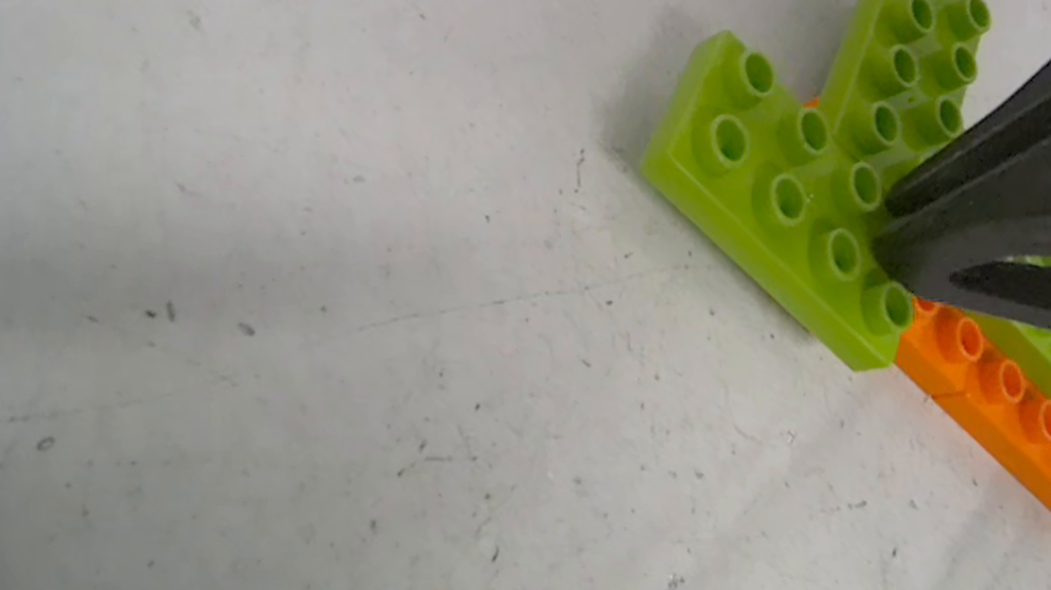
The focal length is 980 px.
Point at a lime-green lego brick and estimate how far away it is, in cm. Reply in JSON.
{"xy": [753, 168], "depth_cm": 18.1}
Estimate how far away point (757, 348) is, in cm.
19.7
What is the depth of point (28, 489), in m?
0.119
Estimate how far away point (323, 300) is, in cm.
14.7
